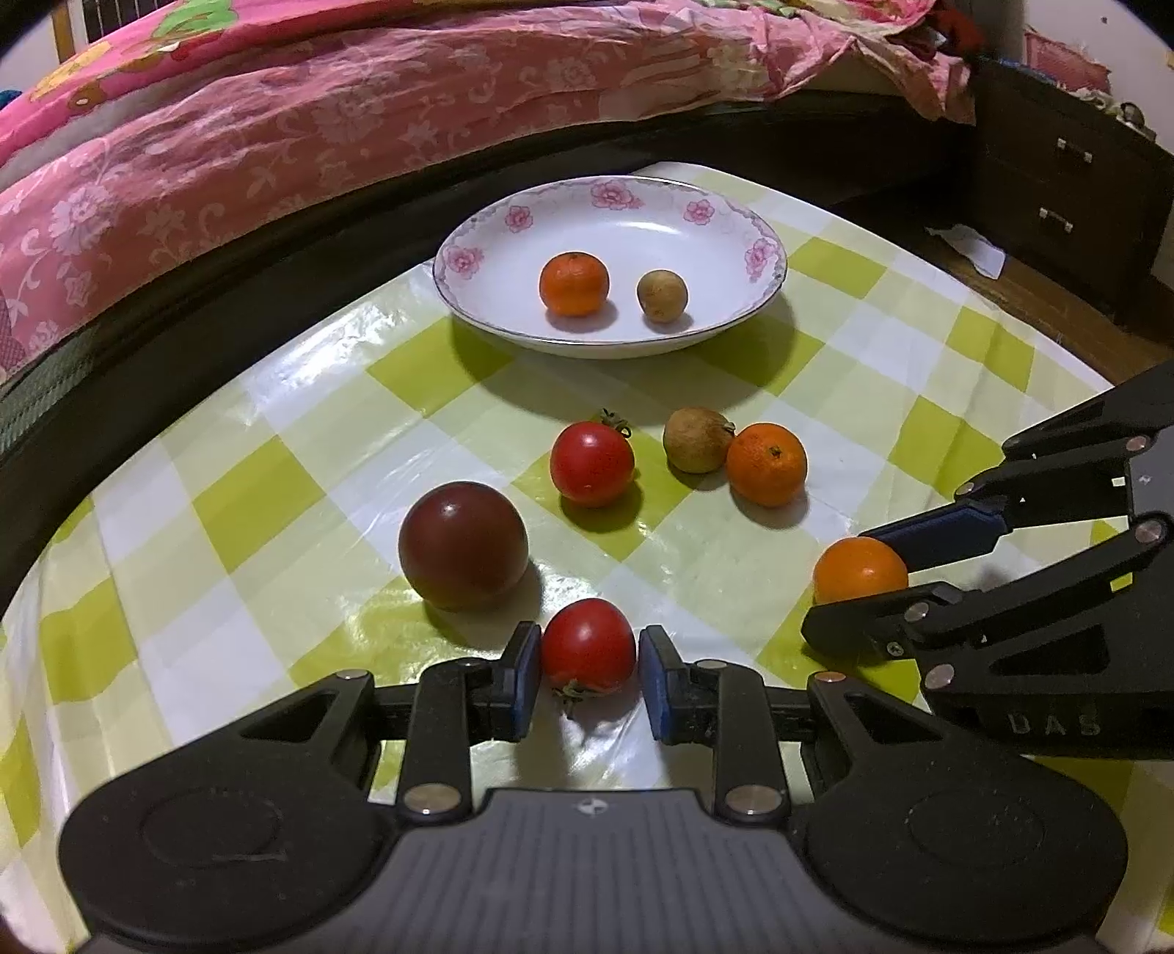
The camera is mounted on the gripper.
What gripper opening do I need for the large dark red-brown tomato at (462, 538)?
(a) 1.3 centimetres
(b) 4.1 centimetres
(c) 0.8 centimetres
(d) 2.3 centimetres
b
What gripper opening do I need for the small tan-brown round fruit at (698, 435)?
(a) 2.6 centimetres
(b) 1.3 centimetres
a
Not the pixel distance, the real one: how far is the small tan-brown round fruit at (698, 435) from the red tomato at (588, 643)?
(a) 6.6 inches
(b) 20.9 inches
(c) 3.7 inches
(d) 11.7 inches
c
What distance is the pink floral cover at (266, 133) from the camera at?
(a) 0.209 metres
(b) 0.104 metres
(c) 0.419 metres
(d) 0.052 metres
a
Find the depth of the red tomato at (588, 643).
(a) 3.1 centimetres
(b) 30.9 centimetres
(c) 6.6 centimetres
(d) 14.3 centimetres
d
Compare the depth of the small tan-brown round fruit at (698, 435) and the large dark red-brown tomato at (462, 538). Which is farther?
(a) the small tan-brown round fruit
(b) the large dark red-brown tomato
a
